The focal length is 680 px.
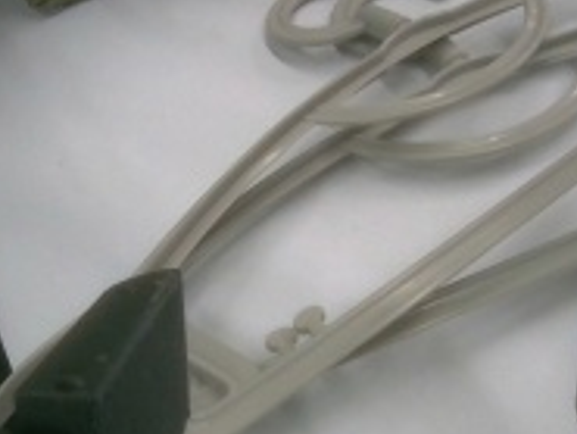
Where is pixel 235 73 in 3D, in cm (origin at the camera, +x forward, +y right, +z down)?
(31.8, -2.4, -6.5)

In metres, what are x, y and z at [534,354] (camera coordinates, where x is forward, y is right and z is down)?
(0.209, 0.078, 0.044)

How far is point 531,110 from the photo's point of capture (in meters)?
0.274

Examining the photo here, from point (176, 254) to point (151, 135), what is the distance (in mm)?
88

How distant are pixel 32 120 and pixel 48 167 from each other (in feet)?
0.111

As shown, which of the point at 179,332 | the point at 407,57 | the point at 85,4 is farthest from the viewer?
the point at 85,4

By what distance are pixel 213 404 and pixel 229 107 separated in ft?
0.501

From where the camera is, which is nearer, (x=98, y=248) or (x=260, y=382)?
(x=260, y=382)

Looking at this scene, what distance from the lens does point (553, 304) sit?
21.8cm

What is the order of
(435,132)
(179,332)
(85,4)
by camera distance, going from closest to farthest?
(179,332) < (435,132) < (85,4)

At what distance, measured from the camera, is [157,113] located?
0.309 meters

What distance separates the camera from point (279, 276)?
24.4 cm

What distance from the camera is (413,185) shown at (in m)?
0.260

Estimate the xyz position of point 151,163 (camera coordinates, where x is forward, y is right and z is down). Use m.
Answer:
(0.290, -0.057, -0.022)

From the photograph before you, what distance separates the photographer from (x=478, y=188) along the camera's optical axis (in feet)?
0.833

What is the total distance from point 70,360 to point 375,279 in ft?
0.557

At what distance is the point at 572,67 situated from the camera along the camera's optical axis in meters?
0.284

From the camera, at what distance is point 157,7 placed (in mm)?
358

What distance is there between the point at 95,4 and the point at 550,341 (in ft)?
0.937

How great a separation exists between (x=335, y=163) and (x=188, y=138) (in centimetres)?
6.7

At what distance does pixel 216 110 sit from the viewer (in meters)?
0.304

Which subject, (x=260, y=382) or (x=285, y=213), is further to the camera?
(x=285, y=213)
